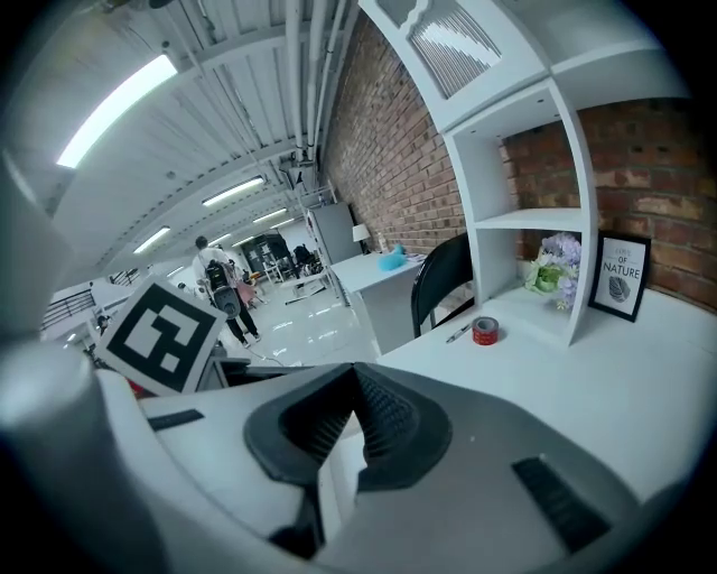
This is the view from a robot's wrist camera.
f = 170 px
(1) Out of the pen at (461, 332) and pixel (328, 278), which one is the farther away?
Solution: Pixel (328, 278) is farther.
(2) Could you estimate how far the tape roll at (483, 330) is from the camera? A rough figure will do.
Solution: The depth is 33 centimetres.
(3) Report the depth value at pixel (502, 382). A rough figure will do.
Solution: The camera is 23 centimetres from pixel (502, 382).
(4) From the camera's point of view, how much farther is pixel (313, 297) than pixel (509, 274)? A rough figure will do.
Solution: That's about 299 centimetres.
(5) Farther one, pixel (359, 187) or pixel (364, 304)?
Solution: Looks like pixel (359, 187).
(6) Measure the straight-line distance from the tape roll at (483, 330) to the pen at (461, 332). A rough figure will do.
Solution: About 7 centimetres apart.
